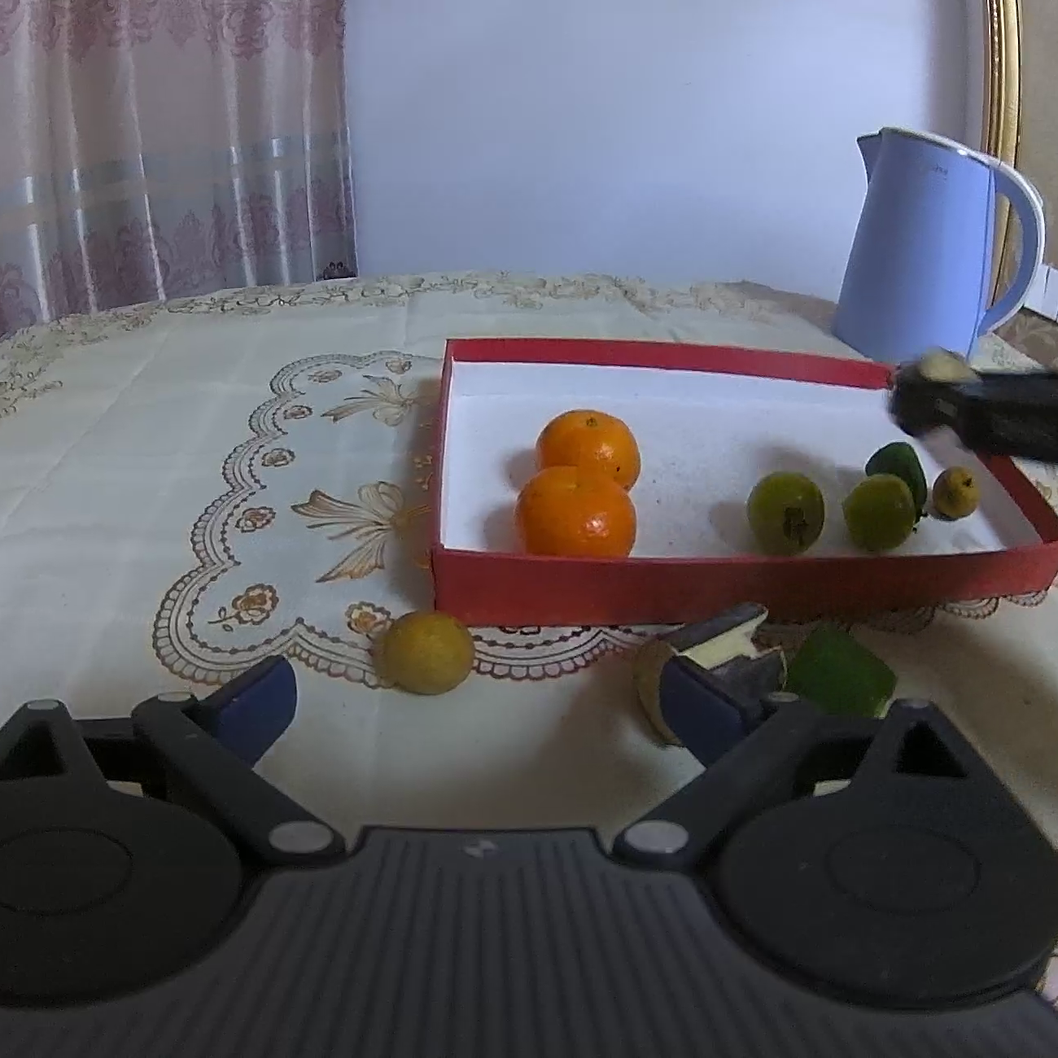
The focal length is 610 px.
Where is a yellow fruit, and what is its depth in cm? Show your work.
Position in the image: (428, 664)
Endpoints: (421, 694), (425, 612)
Apparent size = sqrt((425 - 421)^2 + (694 - 612)^2) = 82 px
Real size: about 2.4 cm
Distance = focal length * real size / apparent size = 610 * 2.4 / 82 = 17.9 cm
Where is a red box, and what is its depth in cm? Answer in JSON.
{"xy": [741, 583], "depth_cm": 18.5}
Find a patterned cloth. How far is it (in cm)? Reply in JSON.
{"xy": [131, 489], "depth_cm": 26.5}
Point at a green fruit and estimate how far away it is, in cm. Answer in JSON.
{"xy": [839, 676], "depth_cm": 15.0}
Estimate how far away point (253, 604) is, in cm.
20.7
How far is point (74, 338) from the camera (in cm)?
46.5
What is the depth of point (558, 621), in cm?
19.7
